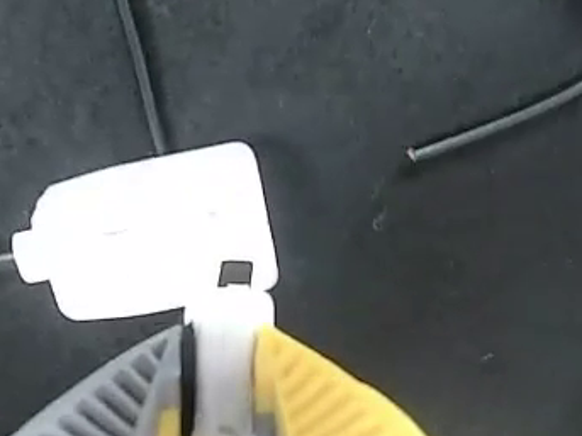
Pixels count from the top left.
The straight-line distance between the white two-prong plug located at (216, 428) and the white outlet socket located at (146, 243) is 54 mm.
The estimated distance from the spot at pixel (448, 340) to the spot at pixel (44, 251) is 118 mm.
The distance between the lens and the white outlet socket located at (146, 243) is 166 mm.
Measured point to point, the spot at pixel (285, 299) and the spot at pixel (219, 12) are 77 mm apart.
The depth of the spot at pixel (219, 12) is 176 mm.
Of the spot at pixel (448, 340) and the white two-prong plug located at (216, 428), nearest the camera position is the white two-prong plug located at (216, 428).
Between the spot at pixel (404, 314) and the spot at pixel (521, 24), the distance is 82 mm.
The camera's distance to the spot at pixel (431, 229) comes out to 210 mm.
